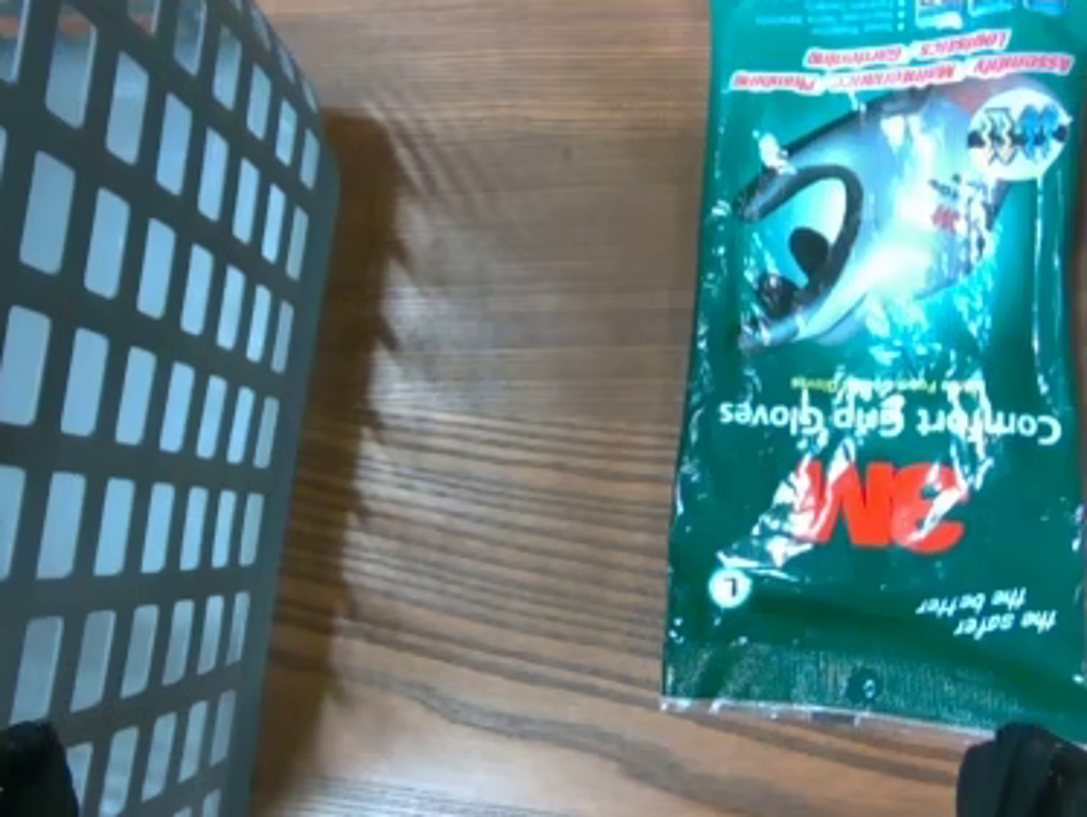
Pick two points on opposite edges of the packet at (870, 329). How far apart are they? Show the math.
Physical size ≈ 12.6 cm
Edge pixels: (695, 327), (1067, 332)
Size in pixels = √((1067 − 695)² + (332 − 327)²) = 372 px
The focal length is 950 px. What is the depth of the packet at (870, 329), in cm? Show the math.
Distance from the camera = focal length × physical size / size in pixels = 950 × 12.6 / 372 = 32.2 cm
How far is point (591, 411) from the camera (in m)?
0.377
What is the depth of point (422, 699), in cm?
38.1
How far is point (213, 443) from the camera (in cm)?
31.1
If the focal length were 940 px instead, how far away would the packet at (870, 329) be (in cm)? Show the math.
Distance from the camera = focal length × physical size / size in pixels = 940 × 12.6 / 372 = 31.8 cm
